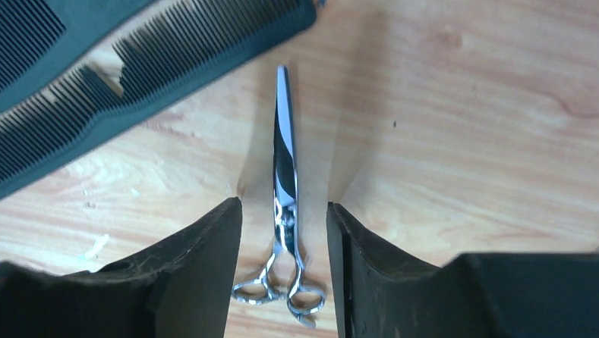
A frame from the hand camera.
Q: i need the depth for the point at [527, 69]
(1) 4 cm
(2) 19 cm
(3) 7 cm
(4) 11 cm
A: 4
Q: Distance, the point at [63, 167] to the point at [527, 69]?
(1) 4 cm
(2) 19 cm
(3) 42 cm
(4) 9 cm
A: 2
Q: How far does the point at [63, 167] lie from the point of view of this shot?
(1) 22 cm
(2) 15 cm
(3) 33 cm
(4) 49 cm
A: 2
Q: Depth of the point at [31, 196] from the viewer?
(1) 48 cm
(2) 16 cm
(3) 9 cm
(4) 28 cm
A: 2
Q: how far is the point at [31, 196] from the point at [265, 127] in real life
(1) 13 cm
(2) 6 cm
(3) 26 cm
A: 1
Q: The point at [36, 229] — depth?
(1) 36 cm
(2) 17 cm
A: 2
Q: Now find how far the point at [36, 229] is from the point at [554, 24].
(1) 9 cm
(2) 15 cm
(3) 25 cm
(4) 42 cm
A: 3
